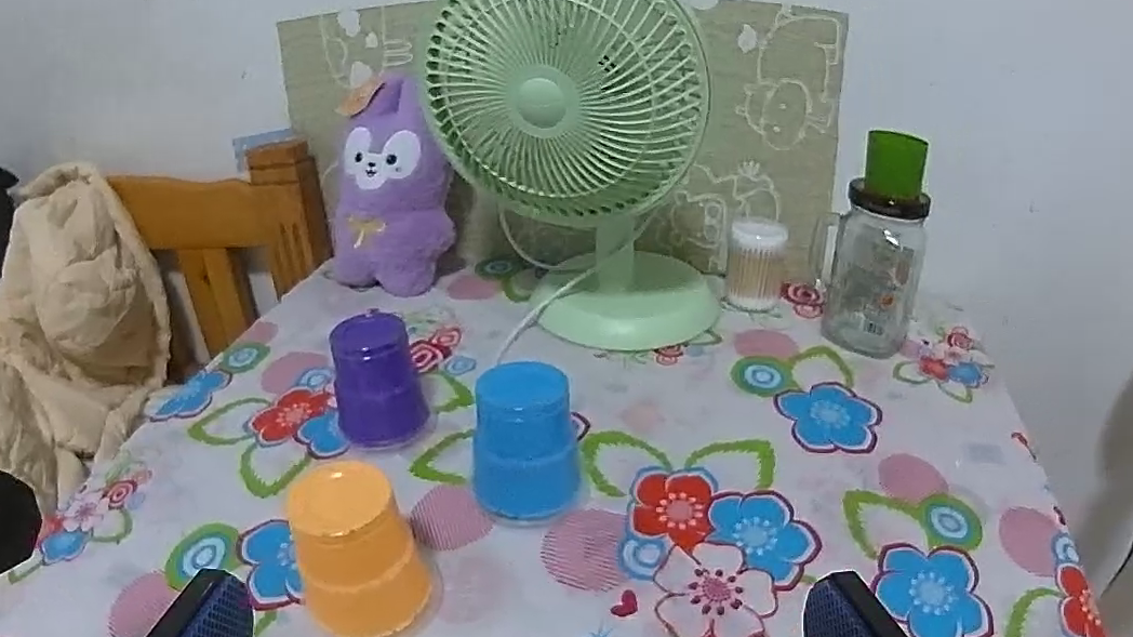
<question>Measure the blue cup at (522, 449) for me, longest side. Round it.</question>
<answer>9 cm</answer>
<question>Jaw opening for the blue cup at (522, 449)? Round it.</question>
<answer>6 cm</answer>
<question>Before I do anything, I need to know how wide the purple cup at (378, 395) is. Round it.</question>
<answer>6 cm</answer>
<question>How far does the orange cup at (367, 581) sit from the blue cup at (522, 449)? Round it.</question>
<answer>11 cm</answer>
